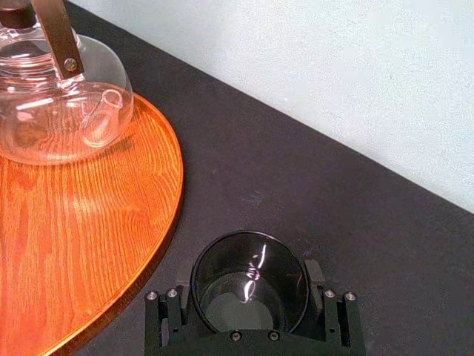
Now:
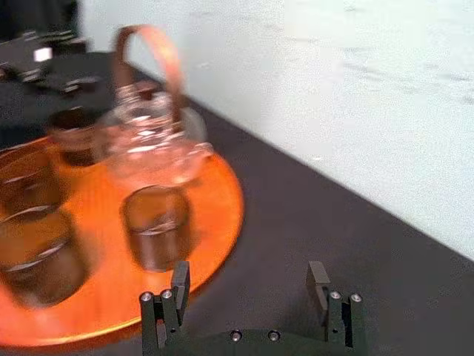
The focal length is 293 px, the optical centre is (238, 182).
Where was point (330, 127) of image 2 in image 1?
[299, 55]
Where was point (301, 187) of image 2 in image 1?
[265, 137]
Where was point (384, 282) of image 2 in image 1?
[371, 257]
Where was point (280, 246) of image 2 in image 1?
[237, 221]
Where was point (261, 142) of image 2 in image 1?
[216, 82]
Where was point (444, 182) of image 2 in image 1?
[448, 118]
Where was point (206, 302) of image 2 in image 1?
[133, 314]
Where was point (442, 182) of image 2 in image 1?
[445, 118]
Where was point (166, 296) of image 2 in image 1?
on the gripper
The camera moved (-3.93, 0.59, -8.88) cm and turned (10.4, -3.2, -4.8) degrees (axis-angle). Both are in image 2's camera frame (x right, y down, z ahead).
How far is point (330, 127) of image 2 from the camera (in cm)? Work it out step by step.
Same point in image 1: (299, 55)
Lens distortion: small
Without the rotation = (299, 55) rotated by (-10.4, 3.2, 4.8) degrees = (320, 119)
Shift in x = 320 − 330 = -10 px
Pixels from centre = 320 − 238 = 82 px
Depth = (focal length × move right − pixels from centre × move ahead) ÷ shift = (293 × (-3.93) − 82 × (-8.88)) ÷ (-10) = (-1151.49 − (-728.16)) ÷ (-10) = -423.33 ÷ (-10) = 42.3 cm
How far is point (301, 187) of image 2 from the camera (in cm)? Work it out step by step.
Same point in image 1: (265, 137)
Lens distortion: small
Without the rotation = (265, 137) rotated by (-10.4, 3.2, 4.8) degrees = (283, 193)
Shift in x = 283 − 301 = -18 px
Pixels from centre = 283 − 238 = 45 px
Depth = (focal length × move right − pixels from centre × move ahead) ÷ shift = (293 × (-3.93) − 45 × (-8.88)) ÷ (-18) = (-1151.49 − (-399.6)) ÷ (-18) = -751.89 ÷ (-18) = 41.8 cm
